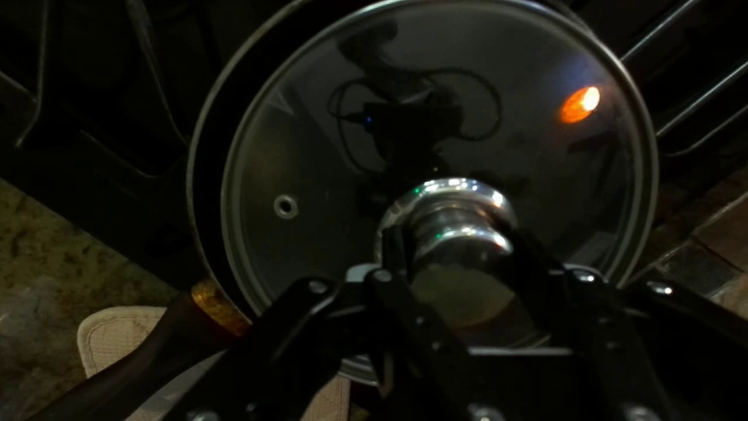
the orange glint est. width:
0.012 meters.
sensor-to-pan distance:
0.179 meters.
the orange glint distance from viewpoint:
0.177 meters.
